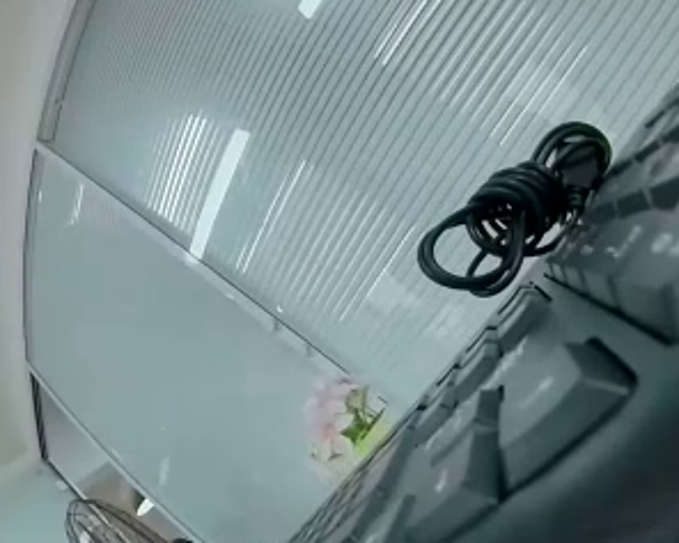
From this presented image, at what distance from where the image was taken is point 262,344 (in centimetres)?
79.4

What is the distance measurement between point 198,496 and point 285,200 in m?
1.032

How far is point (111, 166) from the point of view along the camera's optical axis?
924 mm

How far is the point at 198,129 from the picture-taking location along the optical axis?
798 mm

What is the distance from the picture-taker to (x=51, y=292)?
113.0 centimetres

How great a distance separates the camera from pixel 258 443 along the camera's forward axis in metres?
0.849

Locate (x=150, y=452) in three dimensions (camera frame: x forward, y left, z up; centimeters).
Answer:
(105.0, 70.9, -62.4)

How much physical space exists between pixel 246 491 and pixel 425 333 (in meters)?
0.760

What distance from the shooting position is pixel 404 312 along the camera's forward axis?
0.668 m

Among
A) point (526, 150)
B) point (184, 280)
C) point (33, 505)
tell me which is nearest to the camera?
point (526, 150)

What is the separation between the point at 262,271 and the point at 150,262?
36.4cm

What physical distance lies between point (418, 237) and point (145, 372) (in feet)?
2.961

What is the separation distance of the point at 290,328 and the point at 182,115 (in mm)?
575

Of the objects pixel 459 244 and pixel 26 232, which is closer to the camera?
pixel 459 244

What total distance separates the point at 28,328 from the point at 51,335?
23.2 cm

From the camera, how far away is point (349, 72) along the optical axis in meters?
0.659

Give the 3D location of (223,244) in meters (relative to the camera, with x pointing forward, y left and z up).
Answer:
(0.806, 0.266, 0.071)

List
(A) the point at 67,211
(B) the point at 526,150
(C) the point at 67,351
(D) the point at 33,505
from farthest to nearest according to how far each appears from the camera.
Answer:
1. (D) the point at 33,505
2. (C) the point at 67,351
3. (A) the point at 67,211
4. (B) the point at 526,150

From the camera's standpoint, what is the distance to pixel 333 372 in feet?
2.377

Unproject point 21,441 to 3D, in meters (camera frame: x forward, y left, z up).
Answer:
(1.561, 2.066, -0.917)

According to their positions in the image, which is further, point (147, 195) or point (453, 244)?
point (147, 195)

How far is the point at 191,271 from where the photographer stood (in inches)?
33.38

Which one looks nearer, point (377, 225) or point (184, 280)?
point (377, 225)
